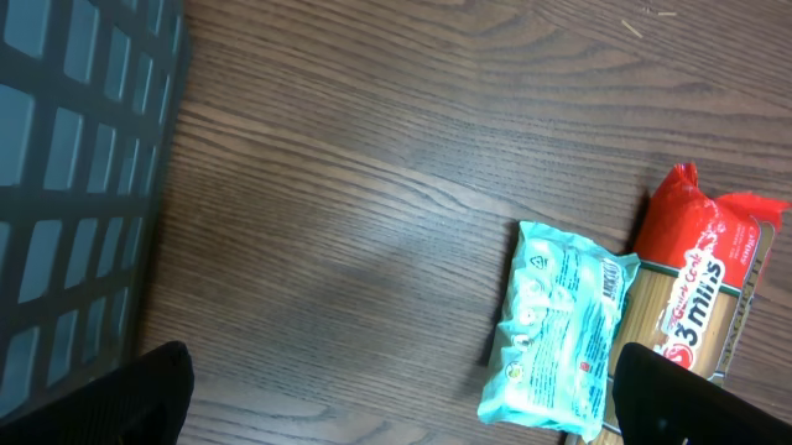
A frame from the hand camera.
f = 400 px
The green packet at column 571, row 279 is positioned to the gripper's right.
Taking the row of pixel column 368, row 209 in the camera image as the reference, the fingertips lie below it.
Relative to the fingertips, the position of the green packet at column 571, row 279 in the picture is higher.
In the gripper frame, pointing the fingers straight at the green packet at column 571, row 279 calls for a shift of 0.109 m right and 0.069 m down.
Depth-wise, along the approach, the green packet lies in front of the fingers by 0.139 m.
